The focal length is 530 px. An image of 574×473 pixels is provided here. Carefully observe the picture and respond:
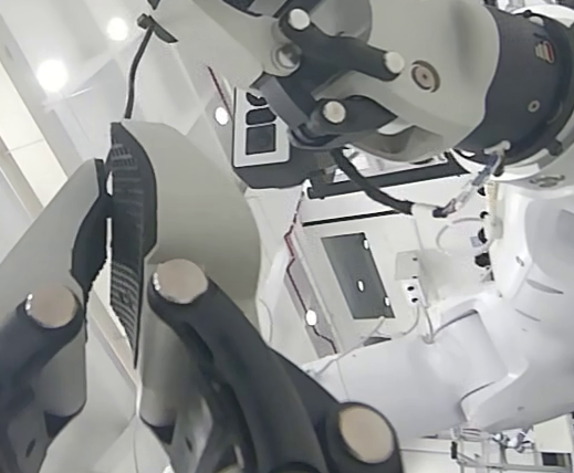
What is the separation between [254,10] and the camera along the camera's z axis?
0.577 ft

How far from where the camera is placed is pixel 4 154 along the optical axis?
2.898 meters

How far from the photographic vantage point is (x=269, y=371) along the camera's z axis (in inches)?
3.21

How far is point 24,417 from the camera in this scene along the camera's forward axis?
0.077m

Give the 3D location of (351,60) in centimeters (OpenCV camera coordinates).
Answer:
(2.1, -5.7, 18.2)

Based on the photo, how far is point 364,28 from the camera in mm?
188

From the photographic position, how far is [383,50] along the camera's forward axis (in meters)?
0.189

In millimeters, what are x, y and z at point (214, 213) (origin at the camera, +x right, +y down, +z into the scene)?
(-14, -3, 103)

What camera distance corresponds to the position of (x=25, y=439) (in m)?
0.079

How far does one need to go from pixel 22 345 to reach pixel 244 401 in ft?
0.106

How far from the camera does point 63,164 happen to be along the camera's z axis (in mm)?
2991

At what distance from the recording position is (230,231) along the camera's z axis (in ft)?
0.342

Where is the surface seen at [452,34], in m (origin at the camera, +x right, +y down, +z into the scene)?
(0.061, -0.072, 0.208)
